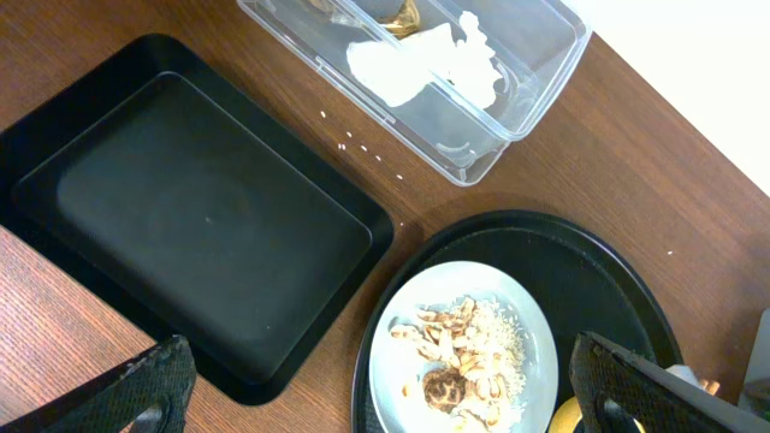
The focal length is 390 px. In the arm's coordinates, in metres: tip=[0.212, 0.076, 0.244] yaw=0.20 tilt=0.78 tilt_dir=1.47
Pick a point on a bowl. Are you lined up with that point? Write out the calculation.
Bowl: at (455, 280)
Spot straight below the gripper: (297, 335)
Gap right in the picture ≈ 0.143 m
Gap up in the picture ≈ 0.051 m
Picture right, in the arm's axes = (cos(yaw), sin(yaw)) = (cos(0.20), sin(0.20)) = (0.980, 0.199)
Picture up, in the arm's axes = (-sin(yaw), cos(yaw)) = (-0.199, 0.980)
Move = gap right · picture right + gap up · picture up = 0.143 · (0.980, 0.199) + 0.051 · (-0.199, 0.980) = (0.130, 0.078) m
New position = tip + move = (0.212, 0.076) + (0.130, 0.078) = (0.342, 0.154) m
Distance to move = √(0.130² + 0.078²) = 0.152 m
Lined up (within 0.02 m)? 0.152 ≥ 0.02, so no
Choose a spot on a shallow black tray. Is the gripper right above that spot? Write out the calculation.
Shallow black tray: at (170, 196)
Spot straight below the gripper: (297, 335)
Gap right in the picture ≈ -0.114 m
Gap up in the picture ≈ 0.111 m
Picture right, in the arm's axes = (cos(yaw), sin(yaw)) = (cos(0.20), sin(0.20)) = (0.980, 0.199)
Picture up, in the arm's axes = (-sin(yaw), cos(yaw)) = (-0.199, 0.980)
Move = gap right · picture right + gap up · picture up = -0.114 · (0.980, 0.199) + 0.111 · (-0.199, 0.980) = (-0.134, 0.086) m
New position = tip + move = (0.212, 0.076) + (-0.134, 0.086) = (0.078, 0.162) m
Distance to move = √((-0.134)² + 0.086²) = 0.159 m
Lined up (within 0.02 m)? 0.159 ≥ 0.02, so no
